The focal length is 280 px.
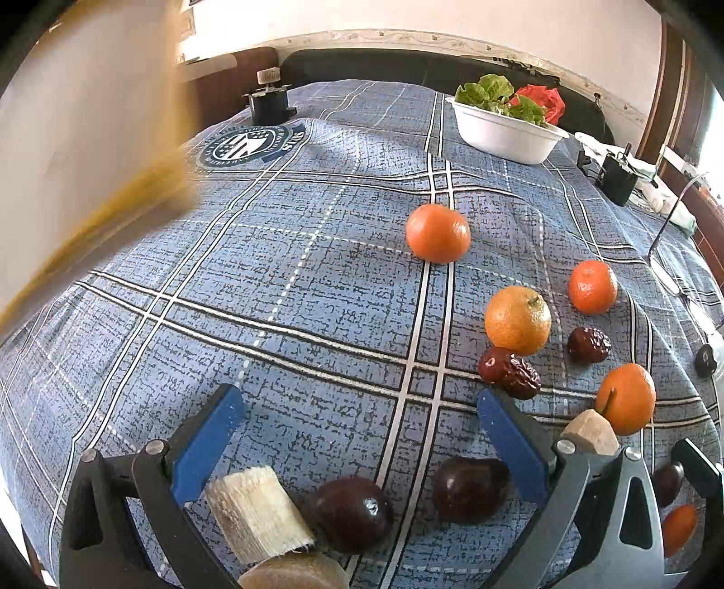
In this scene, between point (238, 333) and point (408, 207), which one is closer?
point (238, 333)

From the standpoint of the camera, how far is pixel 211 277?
0.500 feet

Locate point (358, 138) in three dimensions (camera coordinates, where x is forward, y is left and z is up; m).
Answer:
(0.235, 0.003, 0.160)

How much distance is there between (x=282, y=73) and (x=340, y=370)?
5.909ft

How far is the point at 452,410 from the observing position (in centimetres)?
10.8

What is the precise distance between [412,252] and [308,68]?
1.656 meters

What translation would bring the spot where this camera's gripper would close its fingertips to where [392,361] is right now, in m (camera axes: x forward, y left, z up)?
(-0.007, -0.015, 0.009)

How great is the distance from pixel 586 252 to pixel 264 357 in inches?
8.48

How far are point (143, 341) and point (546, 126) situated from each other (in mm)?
452

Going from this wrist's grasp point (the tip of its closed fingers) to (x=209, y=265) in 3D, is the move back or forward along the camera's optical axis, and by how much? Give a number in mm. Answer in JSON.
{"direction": "forward", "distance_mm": 29}

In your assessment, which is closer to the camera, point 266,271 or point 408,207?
point 266,271

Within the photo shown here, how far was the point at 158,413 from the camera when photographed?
0.333 feet

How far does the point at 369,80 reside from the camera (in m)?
0.491

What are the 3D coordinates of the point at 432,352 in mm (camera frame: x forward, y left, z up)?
(126, -34, -22)

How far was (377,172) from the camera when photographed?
8.83 inches

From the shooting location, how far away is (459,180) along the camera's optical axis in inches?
7.26

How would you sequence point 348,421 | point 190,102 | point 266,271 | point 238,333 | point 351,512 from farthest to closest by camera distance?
point 190,102 → point 266,271 → point 238,333 → point 348,421 → point 351,512

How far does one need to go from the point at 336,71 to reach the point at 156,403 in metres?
1.651

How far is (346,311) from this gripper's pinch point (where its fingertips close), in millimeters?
33

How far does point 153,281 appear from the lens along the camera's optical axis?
5.97 inches

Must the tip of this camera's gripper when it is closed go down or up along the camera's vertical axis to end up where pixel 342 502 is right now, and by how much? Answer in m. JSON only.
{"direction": "down", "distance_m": 0.028}

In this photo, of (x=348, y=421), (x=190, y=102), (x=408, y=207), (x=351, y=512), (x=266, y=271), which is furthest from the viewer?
(x=190, y=102)

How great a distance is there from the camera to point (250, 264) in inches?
6.27

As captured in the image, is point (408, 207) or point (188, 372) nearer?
point (188, 372)

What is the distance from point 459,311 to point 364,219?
0.294 feet

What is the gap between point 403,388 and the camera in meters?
0.115

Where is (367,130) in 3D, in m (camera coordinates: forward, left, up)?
(0.291, -0.008, 0.212)
